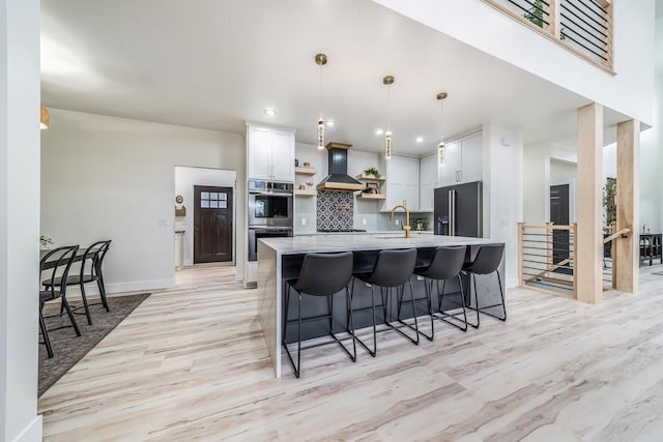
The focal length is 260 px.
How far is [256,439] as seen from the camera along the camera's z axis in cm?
126

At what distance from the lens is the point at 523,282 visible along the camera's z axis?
4.11m

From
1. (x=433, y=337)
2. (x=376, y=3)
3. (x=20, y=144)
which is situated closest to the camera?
(x=20, y=144)

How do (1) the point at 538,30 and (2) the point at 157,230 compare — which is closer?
(1) the point at 538,30

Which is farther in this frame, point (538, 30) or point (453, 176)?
point (453, 176)

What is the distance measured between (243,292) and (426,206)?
3.98 meters

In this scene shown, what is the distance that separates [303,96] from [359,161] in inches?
103

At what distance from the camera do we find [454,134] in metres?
4.44

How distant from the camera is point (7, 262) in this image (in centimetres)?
104

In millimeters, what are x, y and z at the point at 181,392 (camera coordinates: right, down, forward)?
(-932, 1070, 1606)

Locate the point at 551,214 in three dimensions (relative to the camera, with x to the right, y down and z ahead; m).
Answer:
(5.48, -0.15, 6.43)

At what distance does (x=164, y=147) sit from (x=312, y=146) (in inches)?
97.9

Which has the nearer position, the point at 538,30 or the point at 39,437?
the point at 39,437

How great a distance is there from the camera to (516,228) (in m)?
4.09

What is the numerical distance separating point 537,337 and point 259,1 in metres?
3.50

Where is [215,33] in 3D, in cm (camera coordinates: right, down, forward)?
(-92, -149, 205)

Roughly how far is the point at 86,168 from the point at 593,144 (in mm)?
6762

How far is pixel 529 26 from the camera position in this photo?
255 centimetres

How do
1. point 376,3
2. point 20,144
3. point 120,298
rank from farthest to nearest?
point 120,298, point 376,3, point 20,144

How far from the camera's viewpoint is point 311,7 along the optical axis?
1.79 m

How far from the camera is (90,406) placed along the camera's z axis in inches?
58.6

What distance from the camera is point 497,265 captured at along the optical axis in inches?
103

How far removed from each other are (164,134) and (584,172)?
19.6 feet
